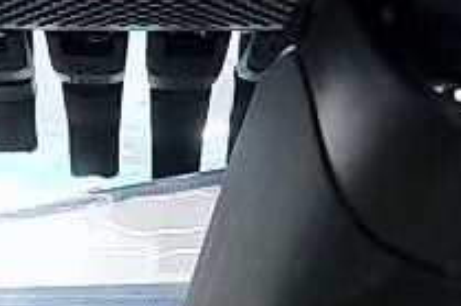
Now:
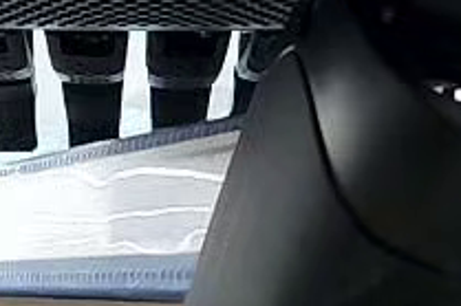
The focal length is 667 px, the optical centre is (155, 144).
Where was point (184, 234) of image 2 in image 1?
hidden
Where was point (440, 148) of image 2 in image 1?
on the gripper
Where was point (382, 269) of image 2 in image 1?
on the gripper
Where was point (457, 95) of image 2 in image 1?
on the gripper
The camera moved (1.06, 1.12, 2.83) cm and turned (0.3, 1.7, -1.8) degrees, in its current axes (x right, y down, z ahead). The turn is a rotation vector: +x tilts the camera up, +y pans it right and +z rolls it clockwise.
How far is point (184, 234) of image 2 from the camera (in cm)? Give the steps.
Match in image 1: hidden, so can't triangulate
Depth by eye ≈ 10.8 cm
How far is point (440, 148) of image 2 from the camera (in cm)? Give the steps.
Match in image 1: it moves with the camera, so can't triangulate
Depth by eye ≈ 5.2 cm
